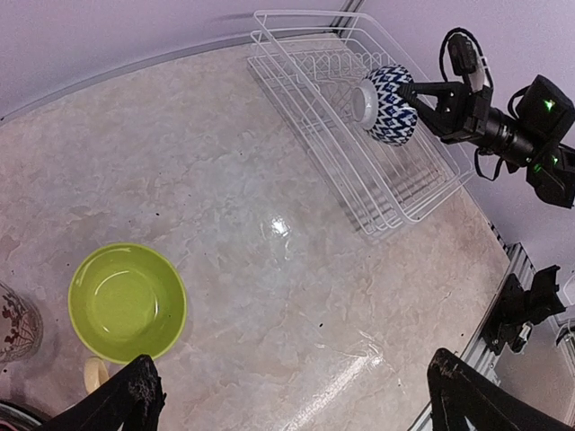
Q: Say how far the tool tip is from the lime-green bowl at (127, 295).
(A) 25.8 cm
(B) 47.9 cm
A: A
